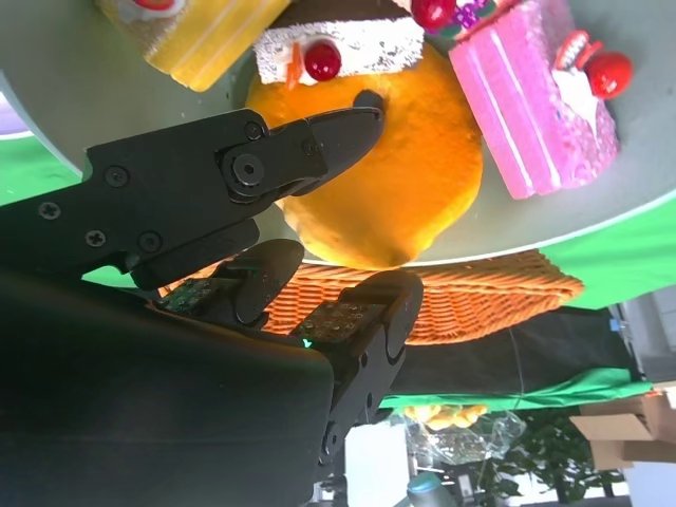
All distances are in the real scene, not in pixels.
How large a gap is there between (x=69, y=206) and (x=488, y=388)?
1.004 metres

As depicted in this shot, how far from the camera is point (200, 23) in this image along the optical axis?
0.115 meters

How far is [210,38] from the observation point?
0.120 m

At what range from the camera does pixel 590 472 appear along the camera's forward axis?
3782 millimetres

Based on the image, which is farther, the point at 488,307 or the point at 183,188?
the point at 488,307

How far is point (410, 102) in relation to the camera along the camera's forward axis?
0.162 metres

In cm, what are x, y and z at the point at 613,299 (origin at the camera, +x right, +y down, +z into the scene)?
(39.0, 6.8, 58.8)

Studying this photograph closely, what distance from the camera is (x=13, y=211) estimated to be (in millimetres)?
60

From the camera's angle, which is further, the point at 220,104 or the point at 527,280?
the point at 527,280

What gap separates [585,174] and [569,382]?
39.73 inches

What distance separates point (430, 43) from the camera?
0.160 metres

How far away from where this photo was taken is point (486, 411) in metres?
1.010

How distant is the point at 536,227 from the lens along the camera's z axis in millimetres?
177

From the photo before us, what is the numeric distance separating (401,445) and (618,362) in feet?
3.598

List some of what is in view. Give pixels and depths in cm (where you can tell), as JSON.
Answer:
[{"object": "loaf", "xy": [396, 174], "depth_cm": 16.6}, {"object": "basket", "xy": [475, 300]}]

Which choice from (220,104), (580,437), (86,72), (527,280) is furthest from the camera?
(580,437)

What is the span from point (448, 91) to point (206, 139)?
0.385 ft

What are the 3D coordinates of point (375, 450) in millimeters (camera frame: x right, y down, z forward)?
(139, 862, 1778)
